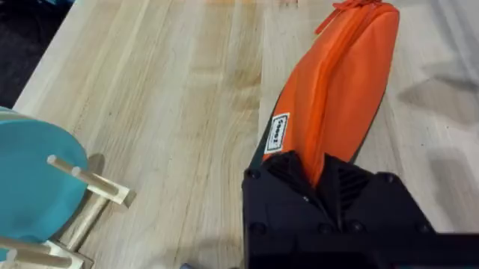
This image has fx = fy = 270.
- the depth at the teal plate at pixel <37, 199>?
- ~9.0 inches
